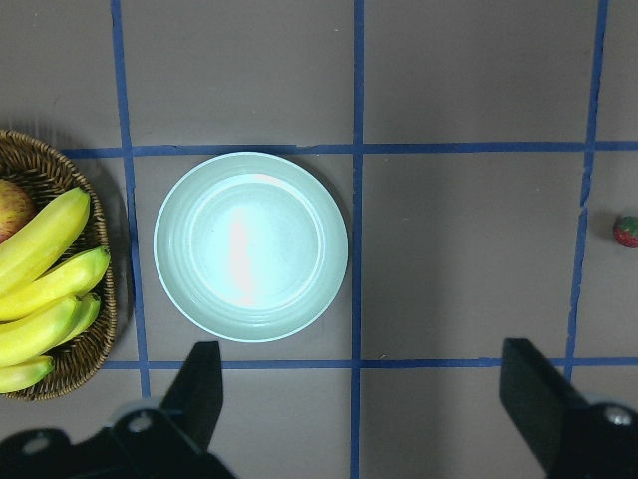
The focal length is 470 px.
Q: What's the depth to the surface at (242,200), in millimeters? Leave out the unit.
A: 486
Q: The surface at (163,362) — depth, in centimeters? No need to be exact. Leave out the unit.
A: 53
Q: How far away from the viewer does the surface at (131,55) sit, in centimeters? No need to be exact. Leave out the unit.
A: 47
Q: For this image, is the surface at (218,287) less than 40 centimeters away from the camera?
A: No.
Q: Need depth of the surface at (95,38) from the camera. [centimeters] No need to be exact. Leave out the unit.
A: 46
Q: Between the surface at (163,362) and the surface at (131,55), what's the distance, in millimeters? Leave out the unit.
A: 329
